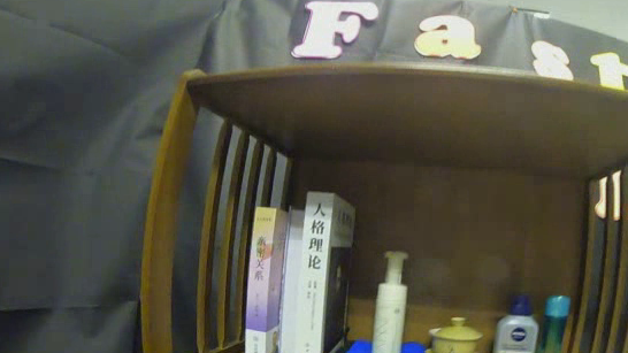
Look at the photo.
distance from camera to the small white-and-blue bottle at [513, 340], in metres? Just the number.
0.423

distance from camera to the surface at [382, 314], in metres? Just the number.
0.482

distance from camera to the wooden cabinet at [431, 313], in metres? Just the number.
0.555

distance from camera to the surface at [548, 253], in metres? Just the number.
0.526

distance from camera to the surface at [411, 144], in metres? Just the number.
0.536

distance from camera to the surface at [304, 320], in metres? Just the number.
0.423

